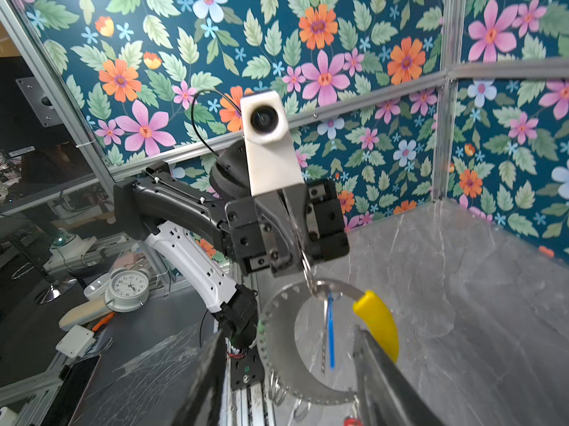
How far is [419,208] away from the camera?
0.838m

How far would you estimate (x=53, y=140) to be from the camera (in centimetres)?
68.0

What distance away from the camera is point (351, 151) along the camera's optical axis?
78.5 centimetres

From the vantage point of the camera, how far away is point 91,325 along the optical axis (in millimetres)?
745

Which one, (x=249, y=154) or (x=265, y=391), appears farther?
(x=265, y=391)

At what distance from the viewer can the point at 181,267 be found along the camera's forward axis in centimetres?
47.7

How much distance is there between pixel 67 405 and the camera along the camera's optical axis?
0.559 metres

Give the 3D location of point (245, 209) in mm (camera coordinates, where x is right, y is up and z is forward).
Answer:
(-32, 3, 203)

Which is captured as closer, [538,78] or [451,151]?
[538,78]

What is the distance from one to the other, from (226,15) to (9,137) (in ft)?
2.037

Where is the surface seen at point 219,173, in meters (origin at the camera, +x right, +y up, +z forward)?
(-0.075, 0.045, 0.281)

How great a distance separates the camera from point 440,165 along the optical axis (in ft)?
2.775

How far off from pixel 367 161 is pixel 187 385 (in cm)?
83.5

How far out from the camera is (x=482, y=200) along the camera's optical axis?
743 millimetres

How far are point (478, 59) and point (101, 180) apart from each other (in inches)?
41.68

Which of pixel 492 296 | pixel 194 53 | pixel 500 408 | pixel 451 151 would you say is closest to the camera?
pixel 500 408

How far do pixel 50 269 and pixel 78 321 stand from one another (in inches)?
21.79

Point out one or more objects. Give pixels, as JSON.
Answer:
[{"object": "keyring", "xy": [278, 354]}, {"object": "red tag", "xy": [352, 421]}, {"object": "blue tag", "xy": [330, 332]}, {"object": "yellow arc segment", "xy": [376, 320]}]
